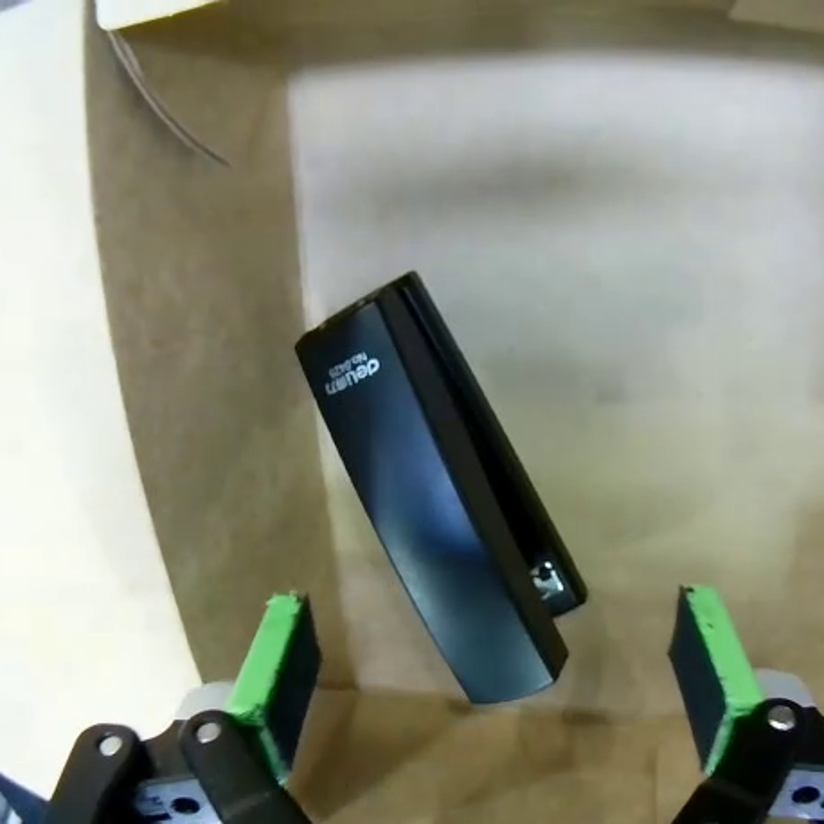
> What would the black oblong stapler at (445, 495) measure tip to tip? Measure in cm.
11.5
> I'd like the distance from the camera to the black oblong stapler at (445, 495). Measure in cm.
16.6
